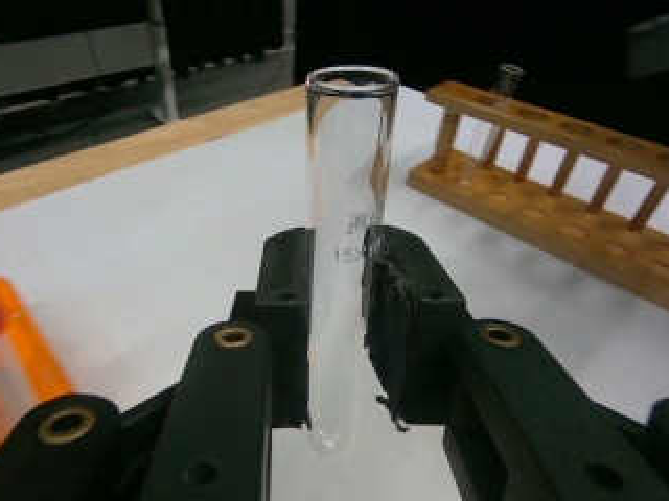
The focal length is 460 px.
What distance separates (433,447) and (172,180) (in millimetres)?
291

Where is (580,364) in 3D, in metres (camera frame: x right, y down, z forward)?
(0.140, 0.065, 0.271)

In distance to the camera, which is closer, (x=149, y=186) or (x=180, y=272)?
(x=180, y=272)

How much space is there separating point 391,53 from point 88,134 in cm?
118.9

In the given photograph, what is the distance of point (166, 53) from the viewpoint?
5.254 feet

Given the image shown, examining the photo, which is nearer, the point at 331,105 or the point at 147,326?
the point at 331,105

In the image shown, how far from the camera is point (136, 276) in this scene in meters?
0.29

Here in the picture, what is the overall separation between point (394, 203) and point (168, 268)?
18.9 centimetres

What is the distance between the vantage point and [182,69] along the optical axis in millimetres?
2153

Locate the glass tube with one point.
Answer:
[350,251]

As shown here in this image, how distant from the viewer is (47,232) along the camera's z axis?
314 mm

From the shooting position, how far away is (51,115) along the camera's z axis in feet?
5.82

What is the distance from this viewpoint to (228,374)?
60 millimetres

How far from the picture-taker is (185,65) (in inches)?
84.74

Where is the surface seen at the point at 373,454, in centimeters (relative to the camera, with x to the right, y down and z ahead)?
(1.8, 9.7, 21.7)

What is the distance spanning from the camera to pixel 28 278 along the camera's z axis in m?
0.28

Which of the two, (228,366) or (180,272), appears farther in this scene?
(180,272)

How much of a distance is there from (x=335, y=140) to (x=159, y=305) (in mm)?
238
